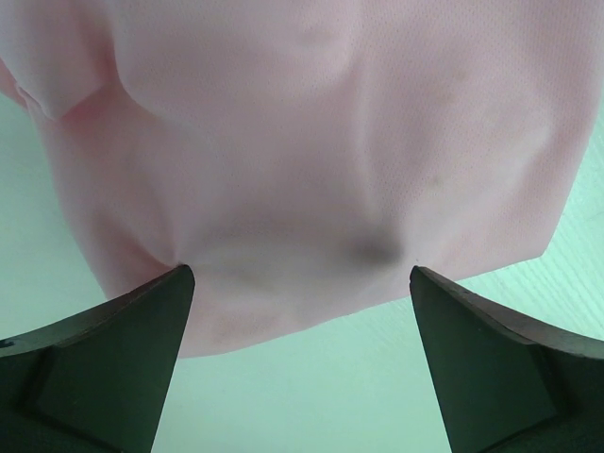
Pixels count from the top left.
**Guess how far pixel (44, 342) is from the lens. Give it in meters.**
About 0.076 meters.

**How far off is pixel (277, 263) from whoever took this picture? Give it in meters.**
Its depth is about 0.169 meters.

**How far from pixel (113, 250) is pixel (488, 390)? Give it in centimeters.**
12.6 centimeters or so.

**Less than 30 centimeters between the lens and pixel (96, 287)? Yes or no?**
Yes

